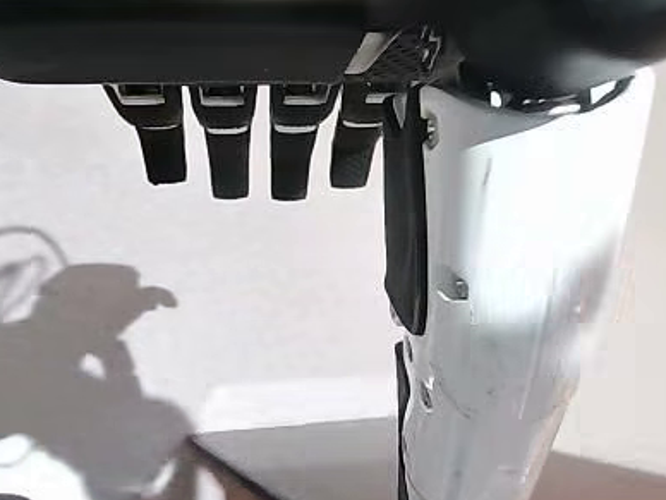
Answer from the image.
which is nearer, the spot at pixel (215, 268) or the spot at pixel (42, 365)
the spot at pixel (42, 365)
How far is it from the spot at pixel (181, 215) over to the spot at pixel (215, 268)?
0.073 metres
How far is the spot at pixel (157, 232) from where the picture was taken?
0.600 metres
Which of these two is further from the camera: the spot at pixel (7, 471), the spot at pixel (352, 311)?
the spot at pixel (352, 311)
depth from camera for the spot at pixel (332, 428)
0.610 metres
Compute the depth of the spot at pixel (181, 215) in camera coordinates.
0.621 metres
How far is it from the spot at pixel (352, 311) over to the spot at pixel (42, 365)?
0.367 metres
